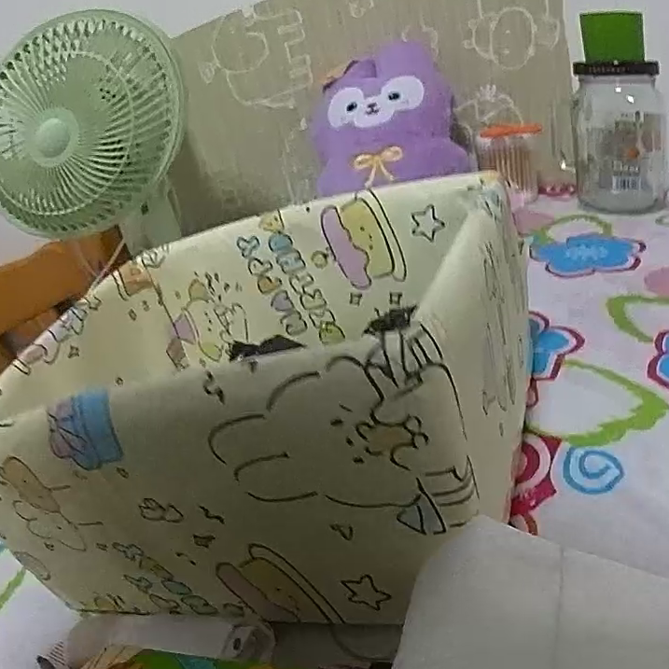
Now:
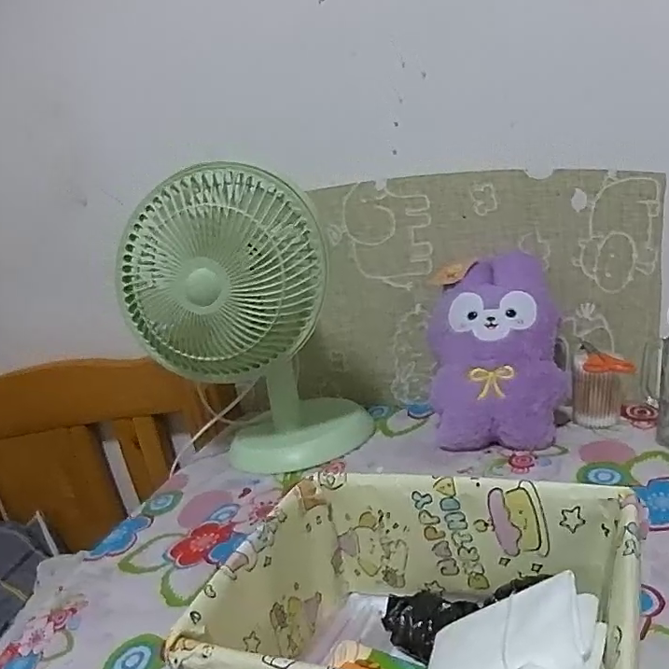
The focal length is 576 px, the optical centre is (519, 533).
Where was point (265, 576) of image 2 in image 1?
[72, 368]
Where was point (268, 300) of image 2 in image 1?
[120, 130]
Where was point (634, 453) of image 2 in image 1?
[552, 218]
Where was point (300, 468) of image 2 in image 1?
hidden
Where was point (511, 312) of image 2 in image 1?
[395, 95]
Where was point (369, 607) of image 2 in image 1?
hidden
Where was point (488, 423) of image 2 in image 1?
hidden
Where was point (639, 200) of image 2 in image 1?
out of view
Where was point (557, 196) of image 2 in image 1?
out of view
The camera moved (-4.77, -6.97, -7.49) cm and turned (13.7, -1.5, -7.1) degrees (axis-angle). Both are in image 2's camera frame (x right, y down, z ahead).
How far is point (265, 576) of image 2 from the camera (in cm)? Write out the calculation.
Match in image 1: (72, 368)
Lens distortion: too large to triangulate
Depth: about 27.9 cm
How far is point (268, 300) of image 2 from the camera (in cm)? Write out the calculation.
Match in image 1: (120, 130)
Lens distortion: too large to triangulate
Depth: about 42.9 cm
